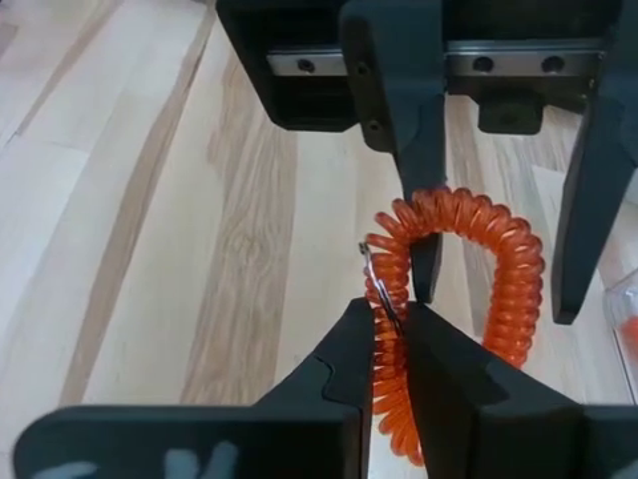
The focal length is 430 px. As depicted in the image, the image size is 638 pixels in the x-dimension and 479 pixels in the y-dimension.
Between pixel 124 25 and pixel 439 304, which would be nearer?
pixel 439 304

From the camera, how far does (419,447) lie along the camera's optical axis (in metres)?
0.096

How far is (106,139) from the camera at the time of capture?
0.952ft

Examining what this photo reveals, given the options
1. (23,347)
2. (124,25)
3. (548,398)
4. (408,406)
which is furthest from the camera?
(124,25)

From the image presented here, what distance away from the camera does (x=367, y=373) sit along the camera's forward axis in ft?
0.223

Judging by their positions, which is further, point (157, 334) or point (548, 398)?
point (157, 334)

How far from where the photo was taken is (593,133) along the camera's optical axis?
0.306ft

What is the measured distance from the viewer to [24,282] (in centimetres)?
23.1

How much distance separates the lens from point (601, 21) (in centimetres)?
10.5

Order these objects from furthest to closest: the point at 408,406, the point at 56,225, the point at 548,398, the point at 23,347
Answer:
the point at 56,225
the point at 23,347
the point at 408,406
the point at 548,398

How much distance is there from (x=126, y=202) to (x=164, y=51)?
0.147m

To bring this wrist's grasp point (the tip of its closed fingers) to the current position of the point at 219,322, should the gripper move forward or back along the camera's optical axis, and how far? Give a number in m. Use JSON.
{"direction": "forward", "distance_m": 0.138}

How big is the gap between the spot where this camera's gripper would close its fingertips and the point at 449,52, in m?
0.078

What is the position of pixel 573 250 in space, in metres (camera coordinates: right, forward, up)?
(0.058, 0.094, -0.003)

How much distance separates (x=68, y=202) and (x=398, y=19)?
22.6 centimetres

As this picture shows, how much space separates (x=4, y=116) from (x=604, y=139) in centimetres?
32.3

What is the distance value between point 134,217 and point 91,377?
94 mm

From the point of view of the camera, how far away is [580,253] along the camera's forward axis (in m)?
0.094

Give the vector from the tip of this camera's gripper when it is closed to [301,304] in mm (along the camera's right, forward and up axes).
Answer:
(-28, 156, -20)

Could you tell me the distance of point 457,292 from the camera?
0.300m

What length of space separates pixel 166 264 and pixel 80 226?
2.06 inches

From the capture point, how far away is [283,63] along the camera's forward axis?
148 mm

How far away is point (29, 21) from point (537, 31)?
1.167 feet

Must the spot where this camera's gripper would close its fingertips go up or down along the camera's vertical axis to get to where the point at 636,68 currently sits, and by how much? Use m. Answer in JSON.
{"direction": "up", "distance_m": 0.057}

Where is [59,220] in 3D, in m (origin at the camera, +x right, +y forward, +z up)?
(-0.146, 0.253, 0.011)

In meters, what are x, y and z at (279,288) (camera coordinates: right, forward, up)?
(-0.023, 0.266, -0.030)

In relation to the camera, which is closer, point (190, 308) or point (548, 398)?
point (548, 398)
